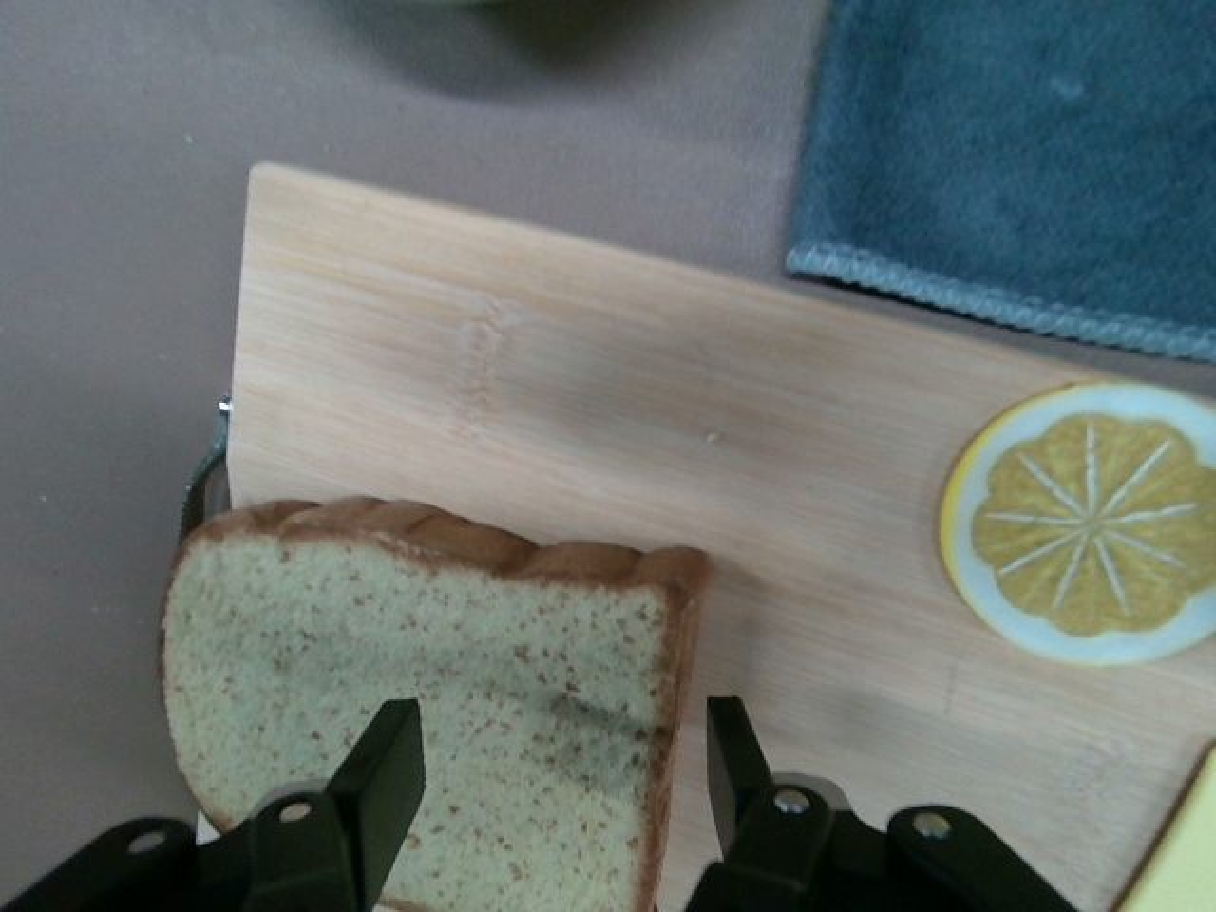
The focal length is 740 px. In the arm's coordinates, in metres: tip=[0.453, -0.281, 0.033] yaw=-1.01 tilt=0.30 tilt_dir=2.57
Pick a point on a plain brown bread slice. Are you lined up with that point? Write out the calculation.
Plain brown bread slice: pixel (542, 656)
Going straight down, the gripper lands at: (572, 711)
Gap right in the image ≈ -0.007 m
Gap up in the image ≈ 0.013 m
Image right, in the arm's axes = (cos(yaw), sin(yaw)) = (cos(-1.01), sin(-1.01)) = (0.532, -0.847)
Image up, in the arm's axes = (-sin(yaw), cos(yaw)) = (0.847, 0.532)
Move = gap right × image right + gap up × image up = -0.007 × (0.532, -0.847) + 0.013 × (0.847, 0.532) = (0.007, 0.013) m
Goal = tip + move = (0.453, -0.281) + (0.007, 0.013) = (0.460, -0.268) m
Distance to move = √(0.007² + 0.013²) = 0.015 m
Lined up (within 0.02 m)? 0.015 < 0.02, so yes
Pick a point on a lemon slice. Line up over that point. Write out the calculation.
Lemon slice: pixel (1078, 504)
Going straight down, the gripper lands at: (572, 711)
Gap right in the image ≈ 0.102 m
Gap up in the image ≈ 0.053 m
Image right, in the arm's axes = (cos(yaw), sin(yaw)) = (cos(-1.01), sin(-1.01)) = (0.532, -0.847)
Image up, in the arm's axes = (-sin(yaw), cos(yaw)) = (0.847, 0.532)
Move = gap right × image right + gap up × image up = 0.102 × (0.532, -0.847) + 0.053 × (0.847, 0.532) = (0.099, -0.058) m
Goal = tip + move = (0.453, -0.281) + (0.099, -0.058) = (0.552, -0.339) m
Distance to move = √(0.099² + (-0.058)²) = 0.115 m
Lined up already (within 0.02 m)? 0.115 ≥ 0.02, so no
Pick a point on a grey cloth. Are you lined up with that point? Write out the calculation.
Grey cloth: pixel (1011, 156)
Going straight down, the gripper lands at: (572, 711)
Gap right in the image ≈ 0.085 m
Gap up in the image ≈ 0.120 m
Image right, in the arm's axes = (cos(yaw), sin(yaw)) = (cos(-1.01), sin(-1.01)) = (0.532, -0.847)
Image up, in the arm's axes = (-sin(yaw), cos(yaw)) = (0.847, 0.532)
Move = gap right × image right + gap up × image up = 0.085 × (0.532, -0.847) + 0.120 × (0.847, 0.532) = (0.147, -0.008) m
Goal = tip + move = (0.453, -0.281) + (0.147, -0.008) = (0.600, -0.289) m
Distance to move = √(0.147² + (-0.008)²) = 0.147 m
Lined up (within 0.02 m)? 0.147 ≥ 0.02, so no
